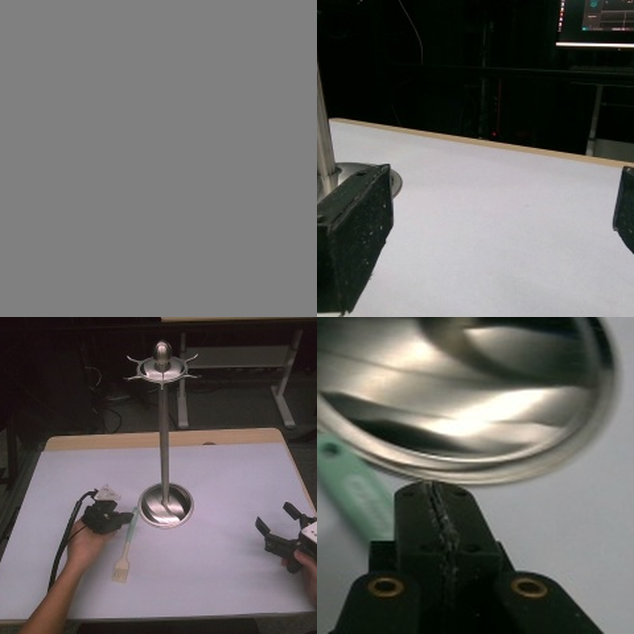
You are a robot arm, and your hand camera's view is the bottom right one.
Between the surface at [399, 575] and the mint-green handle located at [353, 486], the nearer to the camera turns out to be the surface at [399, 575].
The depth of the surface at [333, 448] is 14.6 cm.
From the viewpoint of this photo, the surface at [332, 432] is 14.9 cm away.
The surface at [603, 591] appears at a camera distance of 14.9 cm.
Taking depth into account, the surface at [332, 432] and the mint-green handle located at [353, 486] are 2.4 cm apart.
Along the camera's viewing axis, the surface at [333, 379] is 15.8 cm out.
From the lens, the surface at [538, 622] is about 6.6 cm away.
